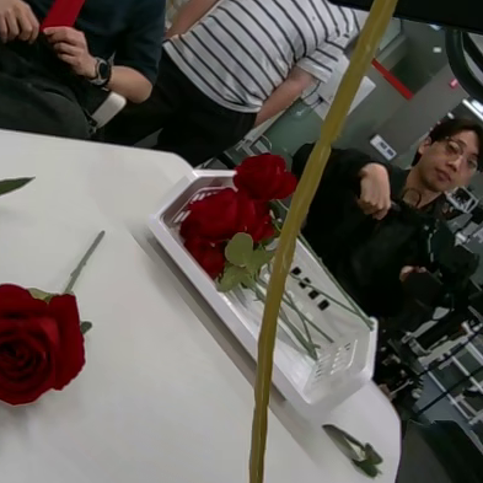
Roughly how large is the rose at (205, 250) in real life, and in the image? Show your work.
True size ~ 6.2 cm
Edge pixels: (194, 237), (223, 270)
Apparent size = sqrt((223 - 194)**2 + (270 - 237)**2) = 44 px
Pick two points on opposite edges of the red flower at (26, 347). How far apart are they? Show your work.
True size ~ 7.4 cm
Edge pixels: (16, 403), (35, 299)
Apparent size = sqrt((35 - 16)**2 + (403 - 299)**2) = 106 px
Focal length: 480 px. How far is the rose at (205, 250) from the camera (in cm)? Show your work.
Depth = focal length * true size / apparent size = 480 * 6.2 / 44 = 67.6 cm
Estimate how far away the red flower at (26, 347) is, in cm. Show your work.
Depth = focal length * true size / apparent size = 480 * 7.4 / 106 = 33.5 cm
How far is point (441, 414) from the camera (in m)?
3.268
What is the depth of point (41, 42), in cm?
114.1
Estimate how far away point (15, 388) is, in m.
0.341
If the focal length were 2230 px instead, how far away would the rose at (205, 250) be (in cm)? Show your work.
Depth = focal length * true size / apparent size = 2230 * 6.2 / 44 = 314.2 cm
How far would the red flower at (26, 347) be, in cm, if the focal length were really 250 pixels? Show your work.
Depth = focal length * true size / apparent size = 250 * 7.4 / 106 = 17.5 cm
